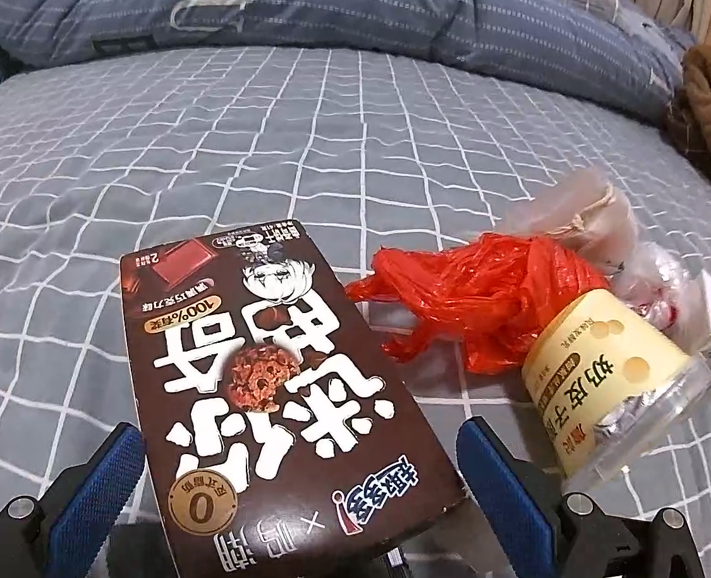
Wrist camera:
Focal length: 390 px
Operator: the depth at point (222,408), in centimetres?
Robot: ~11.3 cm
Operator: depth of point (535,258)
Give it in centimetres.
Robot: ~16.0 cm
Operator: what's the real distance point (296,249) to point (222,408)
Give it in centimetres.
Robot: ~8.1 cm
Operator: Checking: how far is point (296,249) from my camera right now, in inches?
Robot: ~6.7 in
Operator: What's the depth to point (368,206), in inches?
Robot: ~10.5 in
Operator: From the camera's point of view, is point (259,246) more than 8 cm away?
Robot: yes
